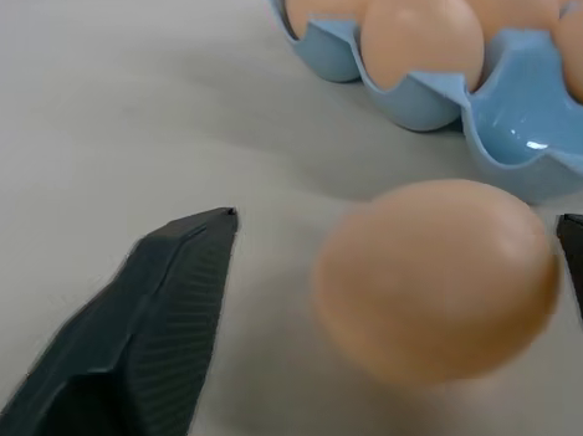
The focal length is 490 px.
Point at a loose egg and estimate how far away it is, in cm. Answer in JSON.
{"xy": [436, 277], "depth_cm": 8.0}
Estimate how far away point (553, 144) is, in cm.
15.4
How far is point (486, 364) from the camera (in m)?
0.09
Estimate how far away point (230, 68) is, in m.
0.20
